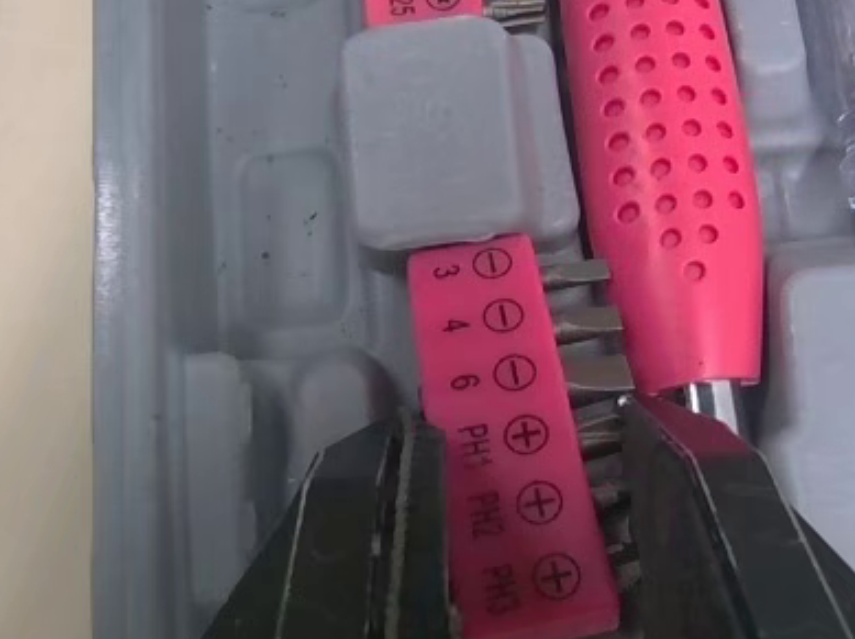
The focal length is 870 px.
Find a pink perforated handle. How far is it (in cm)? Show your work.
Position in the image: (662, 128)
Edges: (573, 105), (737, 84)
Apparent size = sqrt((737 - 573)^2 + (105 - 84)^2) = 165 px
Physical size ≈ 2.1 cm
Depth = focal length * physical size / apparent size = 870 * 2.1 / 165 = 11.1 cm
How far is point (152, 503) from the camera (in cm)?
10.2
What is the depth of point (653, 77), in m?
0.11
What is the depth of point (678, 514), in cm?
7.7
